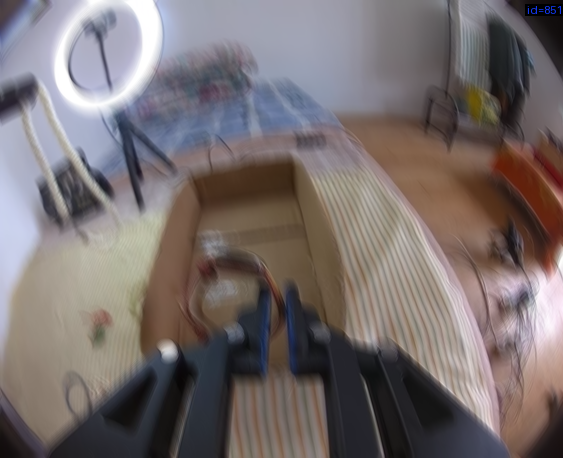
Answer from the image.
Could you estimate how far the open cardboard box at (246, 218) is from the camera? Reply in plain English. As far as I can tell, the open cardboard box at (246, 218) is 30.0 cm from the camera.
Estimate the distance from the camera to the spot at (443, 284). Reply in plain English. Measured from the camera, the spot at (443, 284) is 20.2 cm away.
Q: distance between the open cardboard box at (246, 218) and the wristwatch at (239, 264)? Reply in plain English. The straight-line distance between the open cardboard box at (246, 218) and the wristwatch at (239, 264) is 19.1 cm.
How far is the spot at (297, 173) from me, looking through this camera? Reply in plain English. From where the picture was taken, the spot at (297, 173) is about 29.5 cm away.
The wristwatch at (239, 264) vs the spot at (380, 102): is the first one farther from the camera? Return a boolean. false
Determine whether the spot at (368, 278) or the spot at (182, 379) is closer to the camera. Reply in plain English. Of the spot at (182, 379) and the spot at (368, 278), the one nearer the lens is the spot at (182, 379).
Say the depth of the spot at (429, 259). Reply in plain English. Along the camera's viewing axis, the spot at (429, 259) is 22.7 cm out.
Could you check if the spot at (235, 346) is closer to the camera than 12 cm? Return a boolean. true
